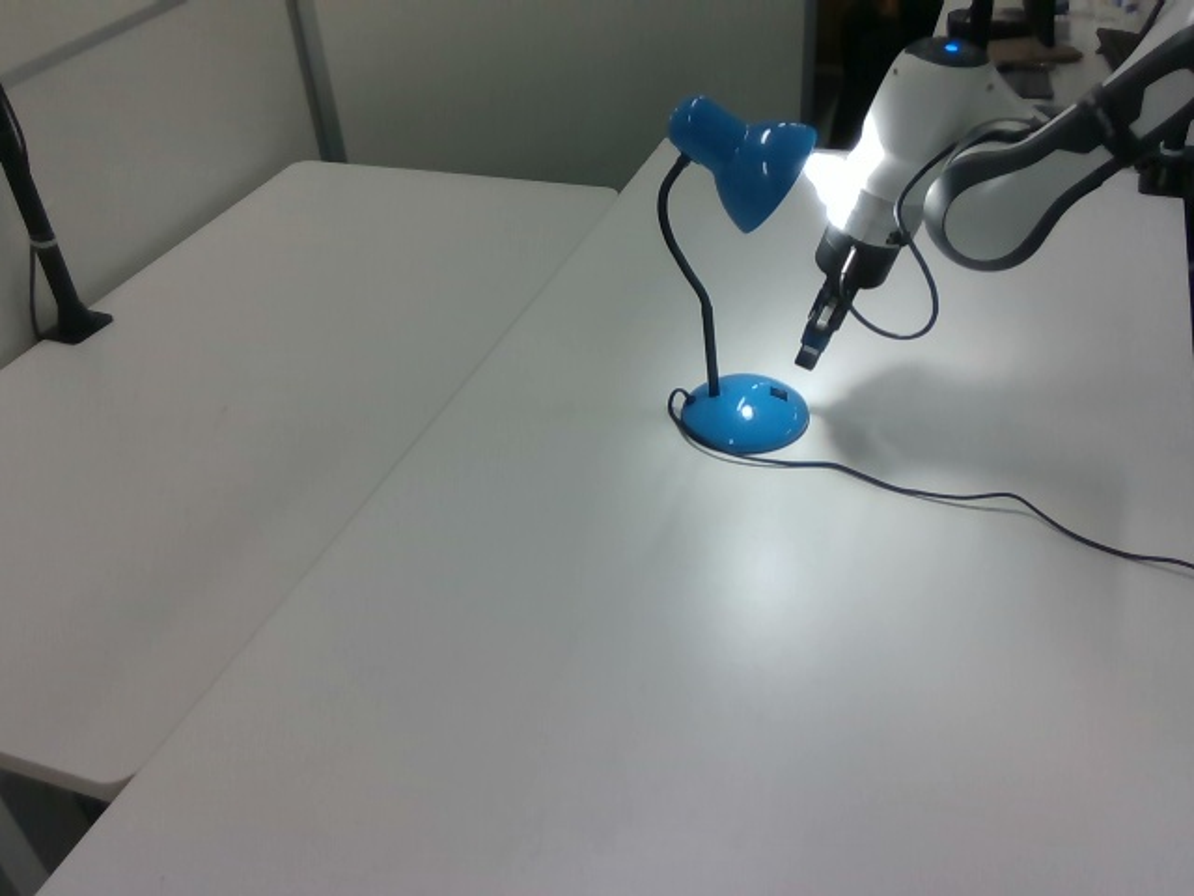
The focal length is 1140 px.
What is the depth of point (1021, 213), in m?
0.906
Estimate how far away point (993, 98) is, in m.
0.967
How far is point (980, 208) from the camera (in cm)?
91.2
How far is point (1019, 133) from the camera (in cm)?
95.2
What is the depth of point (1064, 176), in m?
0.887
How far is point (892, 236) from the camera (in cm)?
105.5
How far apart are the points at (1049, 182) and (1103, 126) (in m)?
0.055
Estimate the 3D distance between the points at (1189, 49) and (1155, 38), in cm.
2.9
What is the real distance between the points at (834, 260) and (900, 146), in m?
0.135
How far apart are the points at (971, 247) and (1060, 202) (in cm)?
7.5
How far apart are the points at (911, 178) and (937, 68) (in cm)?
10.0
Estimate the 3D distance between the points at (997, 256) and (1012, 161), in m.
0.077
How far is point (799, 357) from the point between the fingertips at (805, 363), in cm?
1.3
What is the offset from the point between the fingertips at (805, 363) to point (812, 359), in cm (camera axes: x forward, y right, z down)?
-2.3, 0.4, -0.2
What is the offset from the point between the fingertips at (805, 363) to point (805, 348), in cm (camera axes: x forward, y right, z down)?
-2.8, -0.5, -1.4
